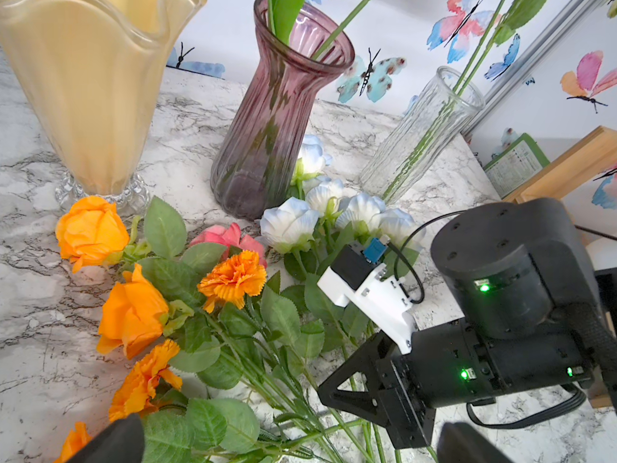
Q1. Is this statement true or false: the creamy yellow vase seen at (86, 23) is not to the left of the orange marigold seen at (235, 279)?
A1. false

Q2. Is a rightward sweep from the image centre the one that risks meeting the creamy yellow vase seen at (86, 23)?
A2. no

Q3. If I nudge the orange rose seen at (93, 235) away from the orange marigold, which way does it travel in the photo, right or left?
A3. left

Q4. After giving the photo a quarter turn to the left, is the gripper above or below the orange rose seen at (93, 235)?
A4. above

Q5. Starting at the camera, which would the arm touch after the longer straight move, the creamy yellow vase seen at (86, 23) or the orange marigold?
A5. the orange marigold

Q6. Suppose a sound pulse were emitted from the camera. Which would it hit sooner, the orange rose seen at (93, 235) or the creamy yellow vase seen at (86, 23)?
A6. the creamy yellow vase

